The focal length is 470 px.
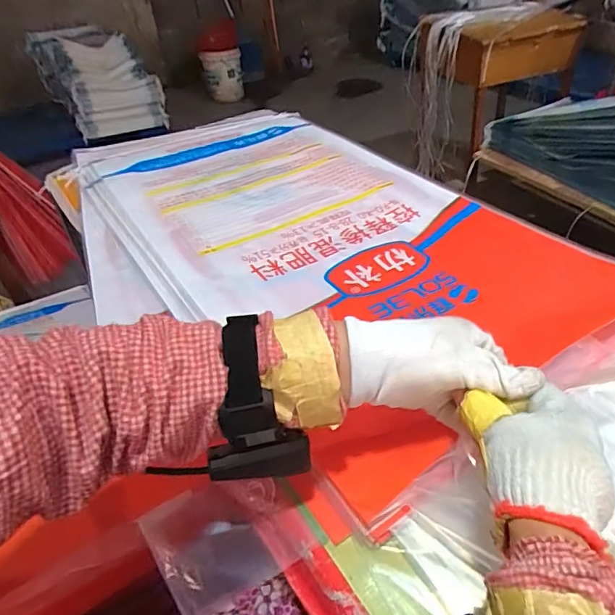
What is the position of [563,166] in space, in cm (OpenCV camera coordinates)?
(96.2, -52.8, 164.0)

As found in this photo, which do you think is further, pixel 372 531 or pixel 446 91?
pixel 446 91

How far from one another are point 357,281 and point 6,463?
41.3 centimetres

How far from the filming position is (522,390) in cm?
29.3

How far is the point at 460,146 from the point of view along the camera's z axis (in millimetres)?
2456

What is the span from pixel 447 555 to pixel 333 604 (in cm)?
8.8

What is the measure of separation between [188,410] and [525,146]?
73.90 inches

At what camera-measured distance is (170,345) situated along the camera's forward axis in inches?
11.36

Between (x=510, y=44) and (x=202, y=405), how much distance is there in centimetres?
215.1

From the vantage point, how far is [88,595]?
16.86 inches

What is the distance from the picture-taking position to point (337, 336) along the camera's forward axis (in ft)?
0.987

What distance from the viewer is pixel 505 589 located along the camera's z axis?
0.726ft

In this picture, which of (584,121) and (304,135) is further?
(584,121)

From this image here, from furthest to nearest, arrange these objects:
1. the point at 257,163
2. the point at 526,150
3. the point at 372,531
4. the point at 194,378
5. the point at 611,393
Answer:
the point at 526,150, the point at 257,163, the point at 611,393, the point at 372,531, the point at 194,378

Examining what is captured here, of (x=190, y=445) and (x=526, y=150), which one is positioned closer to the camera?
(x=190, y=445)

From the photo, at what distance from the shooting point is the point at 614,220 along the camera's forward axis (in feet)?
4.861

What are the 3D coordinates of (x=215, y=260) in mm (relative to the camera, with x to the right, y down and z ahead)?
(-116, -62, 638)

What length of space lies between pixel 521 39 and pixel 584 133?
566 mm

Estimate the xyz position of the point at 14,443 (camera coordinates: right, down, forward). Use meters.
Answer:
(-0.137, 0.065, 0.241)

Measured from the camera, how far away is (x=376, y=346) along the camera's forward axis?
305 mm

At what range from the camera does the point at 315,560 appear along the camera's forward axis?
0.348 metres

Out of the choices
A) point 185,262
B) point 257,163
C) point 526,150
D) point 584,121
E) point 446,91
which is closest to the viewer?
point 185,262

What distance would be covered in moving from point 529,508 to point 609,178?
1630 millimetres
